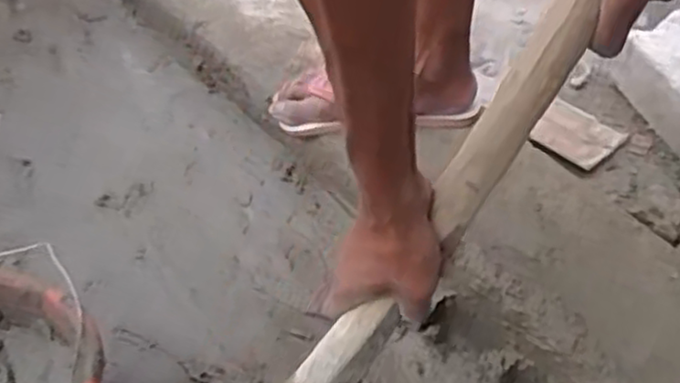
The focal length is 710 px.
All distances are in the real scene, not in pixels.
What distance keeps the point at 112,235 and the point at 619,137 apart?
0.68 m

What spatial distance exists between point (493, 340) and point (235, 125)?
47.4 cm

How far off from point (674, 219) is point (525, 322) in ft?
0.92

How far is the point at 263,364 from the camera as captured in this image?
772 millimetres

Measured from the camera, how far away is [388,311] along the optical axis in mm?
519

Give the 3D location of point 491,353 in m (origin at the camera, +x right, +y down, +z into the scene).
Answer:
(0.159, 0.169, 0.711)

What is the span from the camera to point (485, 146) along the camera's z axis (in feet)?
1.57

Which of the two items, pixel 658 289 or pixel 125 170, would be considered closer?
pixel 658 289

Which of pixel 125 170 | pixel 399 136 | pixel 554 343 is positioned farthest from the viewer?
pixel 125 170

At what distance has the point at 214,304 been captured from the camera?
822 mm

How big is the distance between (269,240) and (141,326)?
17.8cm

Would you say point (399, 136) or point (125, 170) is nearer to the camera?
point (399, 136)

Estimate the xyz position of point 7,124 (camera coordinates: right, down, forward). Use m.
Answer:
(-0.461, -0.087, 1.078)

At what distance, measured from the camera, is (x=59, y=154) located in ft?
3.35

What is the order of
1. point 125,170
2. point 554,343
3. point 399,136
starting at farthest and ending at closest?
point 125,170
point 554,343
point 399,136

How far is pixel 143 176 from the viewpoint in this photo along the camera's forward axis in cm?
97.4

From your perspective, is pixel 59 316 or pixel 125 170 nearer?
pixel 59 316

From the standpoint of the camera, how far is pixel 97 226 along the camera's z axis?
0.92 m

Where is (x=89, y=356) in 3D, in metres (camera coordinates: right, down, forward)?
(-0.206, 0.139, 0.604)

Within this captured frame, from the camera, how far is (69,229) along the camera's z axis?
0.91 meters

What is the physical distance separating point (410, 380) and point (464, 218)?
28.7cm

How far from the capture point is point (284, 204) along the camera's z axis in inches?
35.99

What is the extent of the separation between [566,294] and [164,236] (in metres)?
0.50
